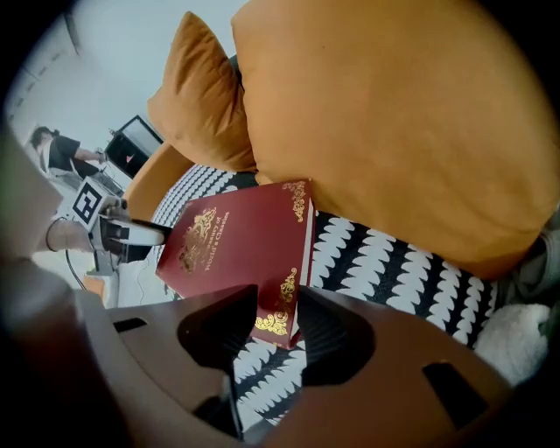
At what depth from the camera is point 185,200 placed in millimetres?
392

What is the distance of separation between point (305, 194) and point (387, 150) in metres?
0.086

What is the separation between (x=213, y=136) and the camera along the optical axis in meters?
0.210

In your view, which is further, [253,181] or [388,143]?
[253,181]

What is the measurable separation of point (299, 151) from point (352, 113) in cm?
7.3

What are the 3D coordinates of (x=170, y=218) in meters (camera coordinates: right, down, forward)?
(-0.381, -0.015, 0.385)

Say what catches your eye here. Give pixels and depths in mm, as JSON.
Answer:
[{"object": "book", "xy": [231, 241], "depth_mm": 134}]

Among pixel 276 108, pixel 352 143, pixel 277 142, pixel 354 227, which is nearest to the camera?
pixel 352 143

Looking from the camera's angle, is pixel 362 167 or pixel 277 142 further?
pixel 277 142

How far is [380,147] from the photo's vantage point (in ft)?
0.291

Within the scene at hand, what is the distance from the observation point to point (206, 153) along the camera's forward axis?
0.273 m

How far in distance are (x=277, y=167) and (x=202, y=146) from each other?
195 mm

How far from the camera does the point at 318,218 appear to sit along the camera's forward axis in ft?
0.734

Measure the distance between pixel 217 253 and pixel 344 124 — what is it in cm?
18.0

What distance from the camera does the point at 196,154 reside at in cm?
31.1

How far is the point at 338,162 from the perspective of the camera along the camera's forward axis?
0.410ft

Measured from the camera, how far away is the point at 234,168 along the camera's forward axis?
32.3 centimetres

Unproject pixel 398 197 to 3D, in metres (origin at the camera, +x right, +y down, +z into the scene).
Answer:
(0.124, -0.026, 0.109)
